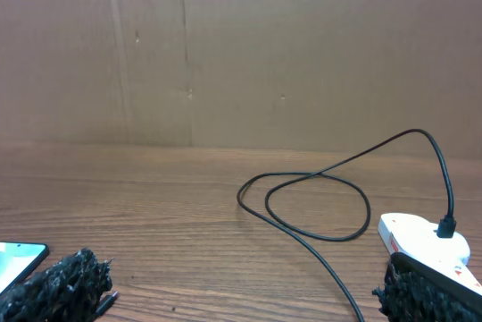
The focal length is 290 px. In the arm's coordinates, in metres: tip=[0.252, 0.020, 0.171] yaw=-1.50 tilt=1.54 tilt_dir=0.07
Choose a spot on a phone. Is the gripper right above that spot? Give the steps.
Phone: at (8, 260)
Spot straight below the gripper: below the picture
Gap right in the picture ≈ -0.273 m
Gap up in the picture ≈ 0.170 m
Picture right, in the arm's axes = (cos(yaw), sin(yaw)) = (cos(-1.50), sin(-1.50)) = (0.071, -0.997)
Picture up, in the arm's axes = (-sin(yaw), cos(yaw)) = (0.997, 0.071)
Move = gap right × picture right + gap up × picture up = -0.273 × (0.071, -0.997) + 0.170 × (0.997, 0.071) = (0.150, 0.284) m
New position = tip + move = (0.252, 0.020) + (0.150, 0.284) = (0.402, 0.304) m
Distance to move = √(0.150² + 0.284²) = 0.321 m
Lined up (within 0.02 m)? 0.321 ≥ 0.02, so no
